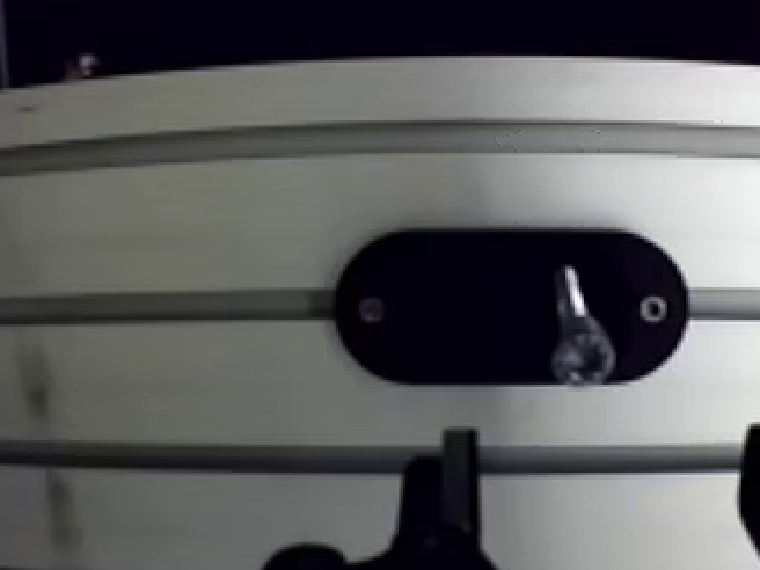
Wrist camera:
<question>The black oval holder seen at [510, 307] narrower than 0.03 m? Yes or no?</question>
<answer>No.</answer>
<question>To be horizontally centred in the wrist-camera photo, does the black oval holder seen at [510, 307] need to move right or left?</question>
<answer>Left.</answer>
